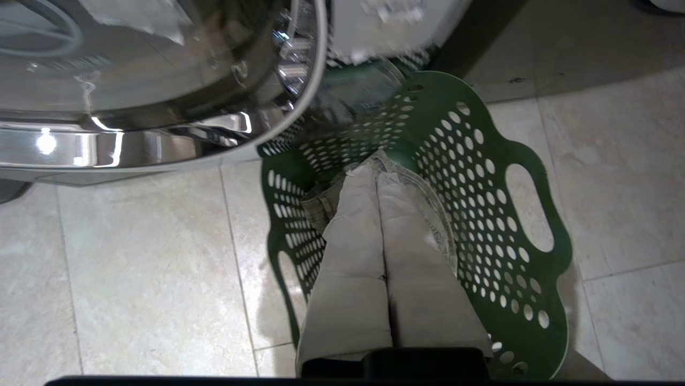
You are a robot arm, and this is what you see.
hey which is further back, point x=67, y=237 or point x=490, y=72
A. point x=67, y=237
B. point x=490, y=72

A.

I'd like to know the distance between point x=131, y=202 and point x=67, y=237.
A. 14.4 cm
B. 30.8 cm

A.

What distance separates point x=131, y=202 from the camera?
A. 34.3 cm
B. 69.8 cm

B.

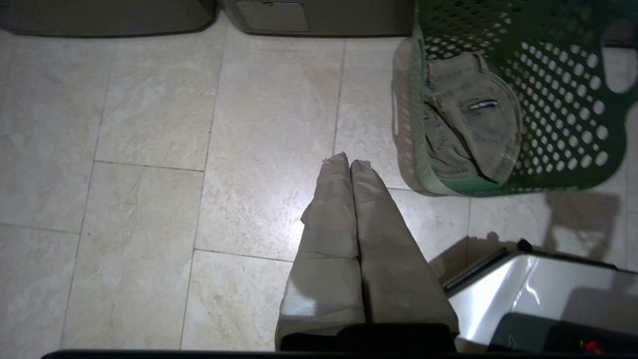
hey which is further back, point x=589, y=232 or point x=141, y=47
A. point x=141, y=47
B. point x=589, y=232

A.

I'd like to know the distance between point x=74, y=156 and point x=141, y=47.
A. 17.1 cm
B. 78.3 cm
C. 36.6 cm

C.

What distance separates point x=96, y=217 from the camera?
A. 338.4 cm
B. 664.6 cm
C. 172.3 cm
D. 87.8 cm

D.

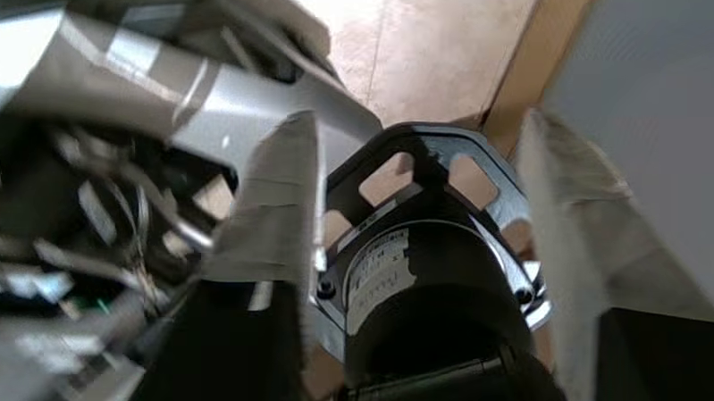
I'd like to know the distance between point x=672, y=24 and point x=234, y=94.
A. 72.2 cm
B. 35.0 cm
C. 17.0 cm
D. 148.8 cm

A.

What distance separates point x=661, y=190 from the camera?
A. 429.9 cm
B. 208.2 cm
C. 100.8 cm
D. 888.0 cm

C.

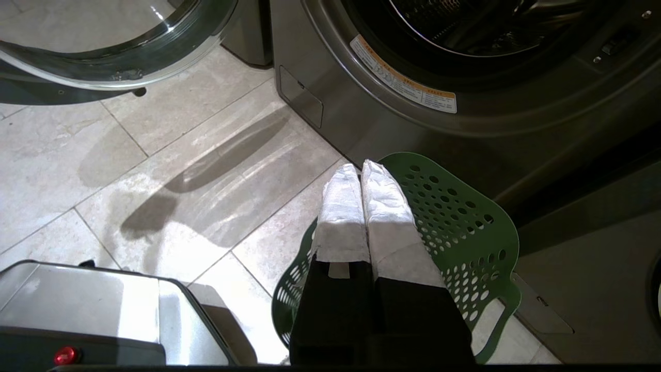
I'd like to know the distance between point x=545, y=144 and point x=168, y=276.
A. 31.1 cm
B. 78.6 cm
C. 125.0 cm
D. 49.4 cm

B.

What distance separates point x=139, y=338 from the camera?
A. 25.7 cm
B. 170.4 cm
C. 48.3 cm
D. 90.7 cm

C.

